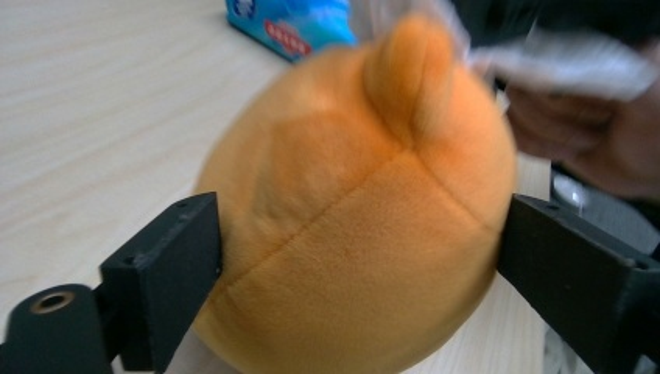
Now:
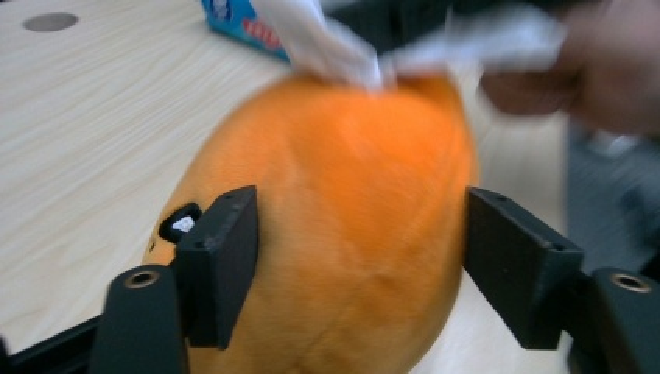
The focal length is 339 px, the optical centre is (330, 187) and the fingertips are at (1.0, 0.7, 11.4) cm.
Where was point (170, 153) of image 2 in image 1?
[183, 136]
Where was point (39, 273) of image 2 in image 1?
[36, 240]
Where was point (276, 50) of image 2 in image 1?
[291, 56]
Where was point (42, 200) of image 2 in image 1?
[44, 164]
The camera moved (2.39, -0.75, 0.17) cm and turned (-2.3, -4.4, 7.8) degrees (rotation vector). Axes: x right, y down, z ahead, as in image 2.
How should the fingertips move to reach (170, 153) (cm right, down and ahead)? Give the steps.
In image 1: (183, 136)
Lens distortion: small
Corrected for the turn = (183, 136) rotated by (2.3, 4.4, -7.8) degrees = (206, 142)
Parallax in x = 206 − 170 = 36 px
Pixels from centre = 206 − 330 = -124 px
Depth = (focal length × move right − pixels from centre × move ahead) / parallax = (339 × 2.39 − (-124) × 0.17) / 36 = (810.21 − (-21.08)) / 36 = 831.29 / 36 = 23.1 cm
Right of the camera = (x − centre x) × depth / focal length = (170 − 330) × 23.1 / 339 = -10.9 cm
Down from the camera = (y − centre y) × depth / focal length = (153 − 187) × 23.1 / 339 = -2.3 cm
From the fingertips = (right, down, depth) − fingertips = (-10.9, -2.3, 23.1) − (1.0, 0.7, 11.4) = (-11.9, -3.0, 11.7) cm
Between the fingers? no
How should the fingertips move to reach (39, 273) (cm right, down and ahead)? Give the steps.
In image 1: (36, 240)
Lens distortion: small
Corrected for the turn = (36, 240) rotated by (2.3, 4.4, -7.8) degrees = (89, 259)
Parallax in x = 89 − 39 = 50 px
Pixels from centre = 89 − 330 = -241 px
Depth = (focal length × move right − pixels from centre × move ahead) / parallax = (339 × 2.39 − (-241) × 0.17) / 50 = (810.21 − (-40.97)) / 50 = 851.18 / 50 = 17.0 cm
Right of the camera = (x − centre x) × depth / focal length = (39 − 330) × 17.0 / 339 = -14.6 cm
Down from the camera = (y − centre y) × depth / focal length = (273 − 187) × 17.0 / 339 = 4.3 cm
From the fingertips = (right, down, depth) − fingertips = (-14.6, 4.3, 17.0) − (1.0, 0.7, 11.4) = (-15.6, 3.6, 5.6) cm
Between the fingers? no
